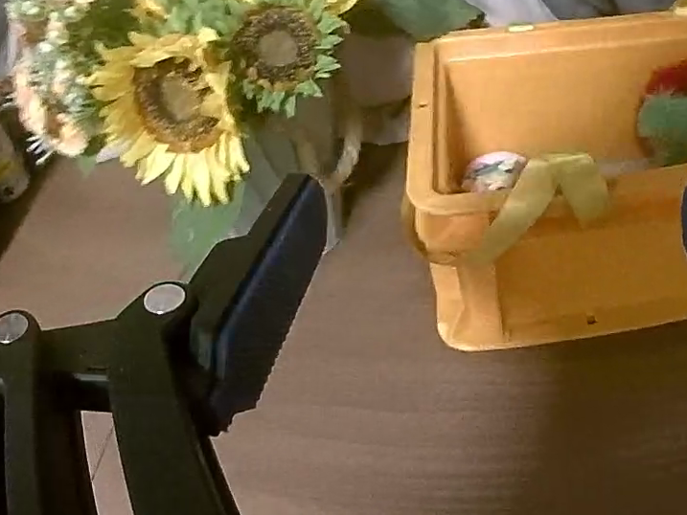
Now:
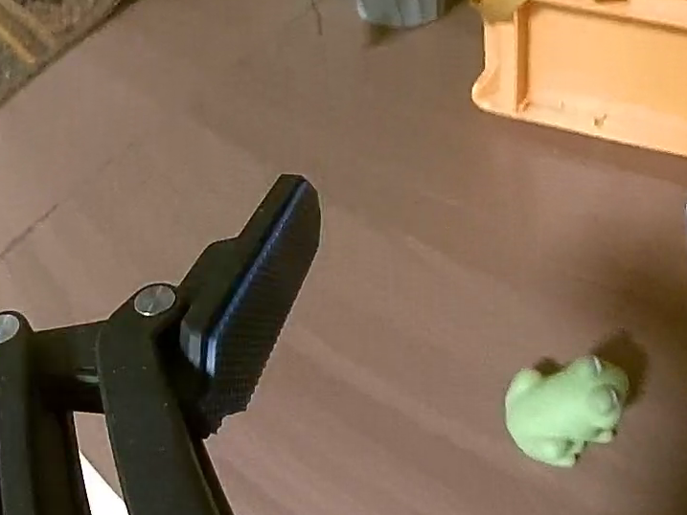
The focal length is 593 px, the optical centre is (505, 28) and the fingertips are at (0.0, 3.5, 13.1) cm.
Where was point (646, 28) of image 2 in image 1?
[627, 223]
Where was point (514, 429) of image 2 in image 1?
out of view
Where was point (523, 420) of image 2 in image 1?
out of view
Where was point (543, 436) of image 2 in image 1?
out of view
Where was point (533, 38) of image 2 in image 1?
[506, 270]
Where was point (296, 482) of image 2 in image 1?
out of view
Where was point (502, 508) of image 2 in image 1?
out of view
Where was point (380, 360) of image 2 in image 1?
out of view
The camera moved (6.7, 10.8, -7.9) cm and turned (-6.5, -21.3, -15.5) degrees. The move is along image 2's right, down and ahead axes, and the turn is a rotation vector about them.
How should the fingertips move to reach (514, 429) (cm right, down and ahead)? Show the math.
Same point in image 1: out of view, so can't triangulate
Depth ≈ 23.0 cm
Right of the camera ≈ 0.4 cm
Down from the camera ≈ 18.7 cm
From the fingertips = (right, down, depth) − fingertips = (0.4, 18.7, 23.0) − (0.0, 3.5, 13.1) = (0.4, 15.2, 9.9) cm
Is that point where the fingertips would close? no
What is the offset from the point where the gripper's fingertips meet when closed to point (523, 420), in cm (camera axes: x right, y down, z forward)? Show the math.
Same point in image 1: out of view, so can't triangulate
Depth ≈ 22.8 cm
Right of the camera ≈ 0.8 cm
Down from the camera ≈ 18.0 cm
From the fingertips = (right, down, depth) − fingertips = (0.8, 18.0, 22.8) − (0.0, 3.5, 13.1) = (0.8, 14.5, 9.7) cm
Is that point where the fingertips would close? no
